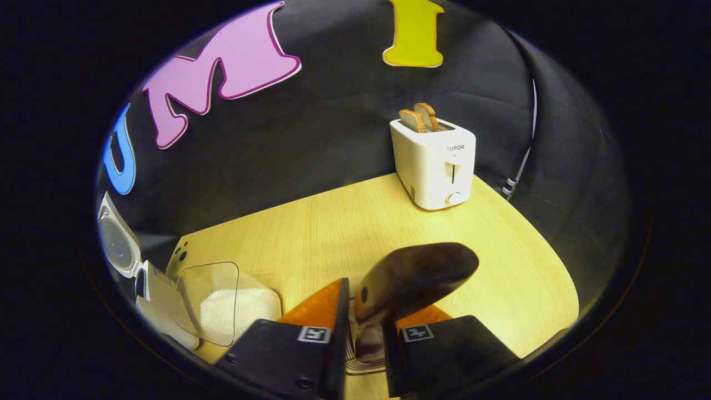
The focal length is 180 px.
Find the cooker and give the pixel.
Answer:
(159, 302)

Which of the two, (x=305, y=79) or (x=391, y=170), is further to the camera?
(x=391, y=170)

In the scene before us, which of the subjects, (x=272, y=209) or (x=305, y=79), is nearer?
(x=305, y=79)

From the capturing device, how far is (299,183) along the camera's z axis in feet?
1.438

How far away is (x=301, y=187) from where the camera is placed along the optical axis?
44.9 cm

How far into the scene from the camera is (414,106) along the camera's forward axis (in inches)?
13.08

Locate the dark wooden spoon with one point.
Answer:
(416, 273)

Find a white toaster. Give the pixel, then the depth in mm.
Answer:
(436, 164), 257 mm

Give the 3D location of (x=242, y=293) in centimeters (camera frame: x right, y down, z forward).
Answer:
(-21.2, 18.5, 24.3)

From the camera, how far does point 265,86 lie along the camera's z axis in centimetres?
21.6

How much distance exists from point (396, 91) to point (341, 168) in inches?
9.76

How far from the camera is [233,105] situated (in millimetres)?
223

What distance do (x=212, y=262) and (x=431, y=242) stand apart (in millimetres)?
546

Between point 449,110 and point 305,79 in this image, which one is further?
point 449,110

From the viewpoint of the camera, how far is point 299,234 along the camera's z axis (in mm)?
376

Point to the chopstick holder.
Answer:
(360,365)

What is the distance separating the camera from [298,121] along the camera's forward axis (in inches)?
12.19

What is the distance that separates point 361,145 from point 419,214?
0.711 ft

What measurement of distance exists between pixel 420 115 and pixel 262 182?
1.295 ft

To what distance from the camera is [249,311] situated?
21.1 cm

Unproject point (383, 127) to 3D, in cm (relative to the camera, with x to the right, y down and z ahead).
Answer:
(6.1, -20.0, 37.0)
